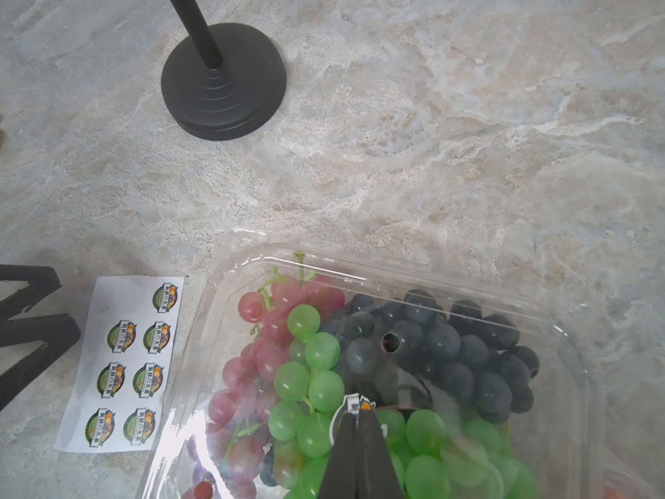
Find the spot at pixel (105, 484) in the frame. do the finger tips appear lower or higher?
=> Higher
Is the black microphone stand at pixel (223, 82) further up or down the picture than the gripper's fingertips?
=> Up
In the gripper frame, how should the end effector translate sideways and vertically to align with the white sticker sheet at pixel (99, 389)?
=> Left: 19.7 cm, then down: 8.5 cm
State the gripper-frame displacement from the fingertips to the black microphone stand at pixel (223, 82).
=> Left: 12.2 cm, then up: 11.3 cm, then forward: 23.2 cm
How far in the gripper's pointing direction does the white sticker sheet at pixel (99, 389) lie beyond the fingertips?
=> 8.7 cm
